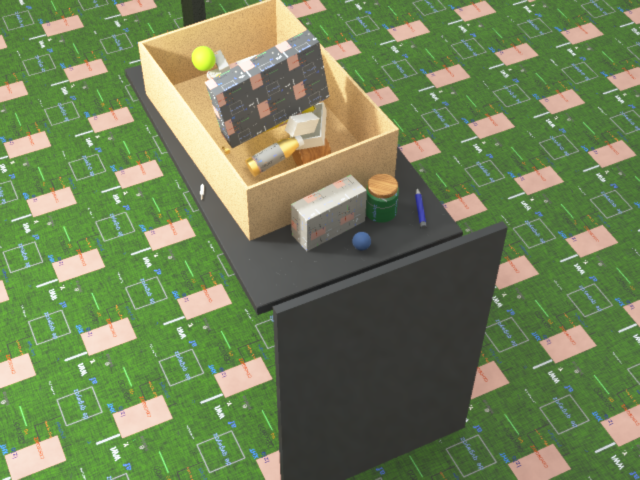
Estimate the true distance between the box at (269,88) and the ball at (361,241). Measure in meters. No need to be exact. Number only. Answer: 0.4
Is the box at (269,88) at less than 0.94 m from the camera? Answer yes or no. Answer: no
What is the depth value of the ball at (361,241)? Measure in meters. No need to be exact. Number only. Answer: 2.3
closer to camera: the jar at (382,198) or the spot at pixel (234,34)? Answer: jar at (382,198)
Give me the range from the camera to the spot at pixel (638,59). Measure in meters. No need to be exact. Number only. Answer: 3.9
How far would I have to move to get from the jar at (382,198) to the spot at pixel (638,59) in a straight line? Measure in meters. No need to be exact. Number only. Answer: 2.0
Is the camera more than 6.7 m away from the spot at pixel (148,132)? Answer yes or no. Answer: no
